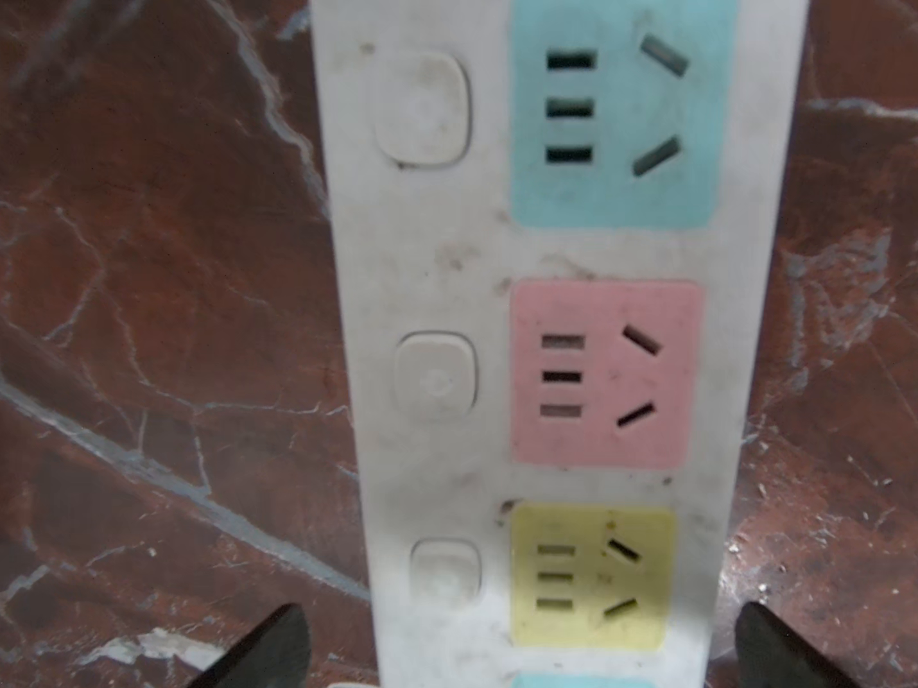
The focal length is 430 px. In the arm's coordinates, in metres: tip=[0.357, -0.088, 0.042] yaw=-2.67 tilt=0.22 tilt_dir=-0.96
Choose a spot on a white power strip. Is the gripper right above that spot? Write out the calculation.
White power strip: at (554, 142)
Spot straight below the gripper: (521, 621)
Offset right in the image ≈ 0.006 m
Offset up in the image ≈ 0.090 m
Image right, in the arm's axes = (cos(yaw), sin(yaw)) = (cos(-2.67), sin(-2.67)) = (-0.891, -0.454)
Image up, in the arm's axes = (-sin(yaw), cos(yaw)) = (0.454, -0.891)
Move = offset right × image right + offset up × image up = 0.006 × (-0.891, -0.454) + 0.090 × (0.454, -0.891) = (0.036, -0.083) m
Target = tip + move = (0.357, -0.088) + (0.036, -0.083) = (0.393, -0.171) m
Distance to move = √(0.036² + (-0.083)²) = 0.090 m
Lined up (within 0.02 m)? 0.090 ≥ 0.02, so no
